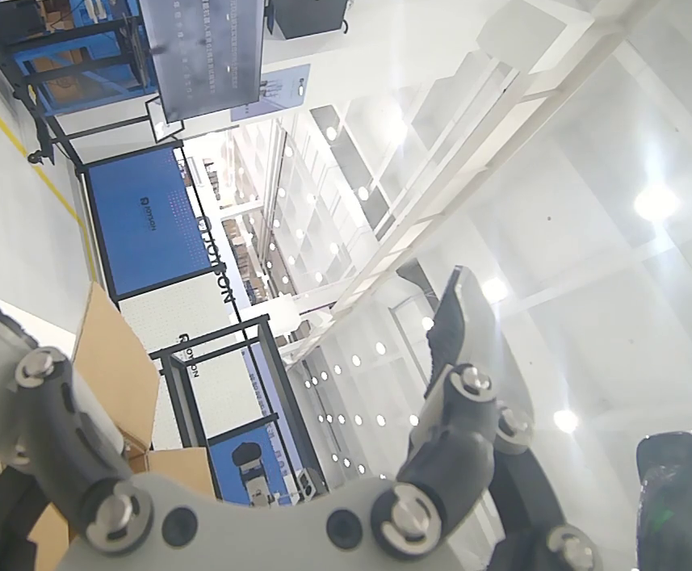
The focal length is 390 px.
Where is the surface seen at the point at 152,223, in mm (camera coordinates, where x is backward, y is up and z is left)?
(-3339, 574, 1798)

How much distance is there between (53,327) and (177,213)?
3.069m

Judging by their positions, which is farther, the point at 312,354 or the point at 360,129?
the point at 312,354

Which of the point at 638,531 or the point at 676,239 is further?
the point at 676,239

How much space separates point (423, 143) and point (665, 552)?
471.9 cm

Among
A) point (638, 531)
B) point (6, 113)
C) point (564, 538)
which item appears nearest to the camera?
point (564, 538)

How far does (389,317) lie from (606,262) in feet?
9.170

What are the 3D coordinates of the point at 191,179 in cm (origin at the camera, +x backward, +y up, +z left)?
(-365.4, 106.8, 154.0)

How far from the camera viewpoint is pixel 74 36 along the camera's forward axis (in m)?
2.020

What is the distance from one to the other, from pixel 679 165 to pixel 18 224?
5017 millimetres

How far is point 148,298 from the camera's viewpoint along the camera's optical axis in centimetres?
314.2

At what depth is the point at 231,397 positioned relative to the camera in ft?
10.293

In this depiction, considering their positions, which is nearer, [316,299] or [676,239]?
[676,239]

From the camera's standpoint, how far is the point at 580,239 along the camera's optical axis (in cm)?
439.0

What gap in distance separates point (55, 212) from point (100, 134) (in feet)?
3.529

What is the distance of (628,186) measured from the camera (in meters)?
3.934

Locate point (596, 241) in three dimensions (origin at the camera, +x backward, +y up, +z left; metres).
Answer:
(-4.286, 0.451, -2.468)

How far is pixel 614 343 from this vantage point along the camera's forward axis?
4452 millimetres

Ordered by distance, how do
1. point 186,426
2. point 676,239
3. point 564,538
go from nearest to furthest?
point 564,538 → point 186,426 → point 676,239

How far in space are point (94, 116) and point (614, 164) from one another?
15.644 ft

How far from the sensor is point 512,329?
5215 mm

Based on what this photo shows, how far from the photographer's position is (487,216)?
16.528ft

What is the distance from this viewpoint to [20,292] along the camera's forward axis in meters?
1.734
